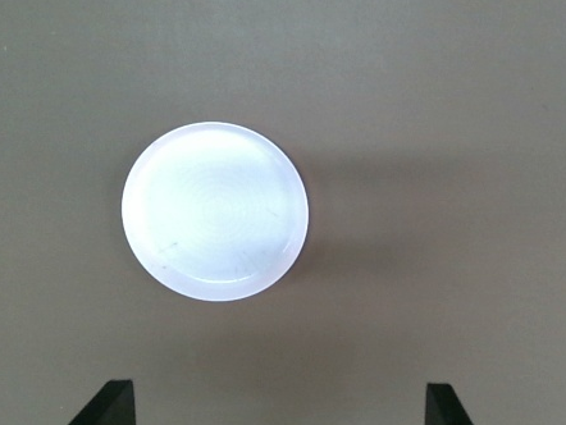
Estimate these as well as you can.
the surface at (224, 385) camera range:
22.4 inches
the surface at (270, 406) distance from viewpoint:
22.6 inches
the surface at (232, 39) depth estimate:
18.9 inches
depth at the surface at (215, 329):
21.7 inches
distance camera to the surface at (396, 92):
19.2 inches
